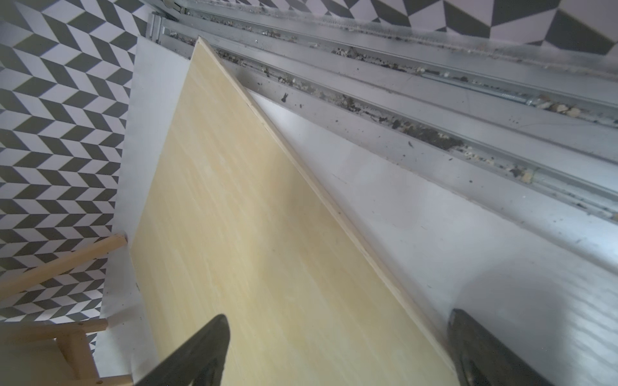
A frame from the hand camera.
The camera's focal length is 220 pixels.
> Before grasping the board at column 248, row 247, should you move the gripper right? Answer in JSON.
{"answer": false}
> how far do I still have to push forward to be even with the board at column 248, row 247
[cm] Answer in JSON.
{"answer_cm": 6.7}
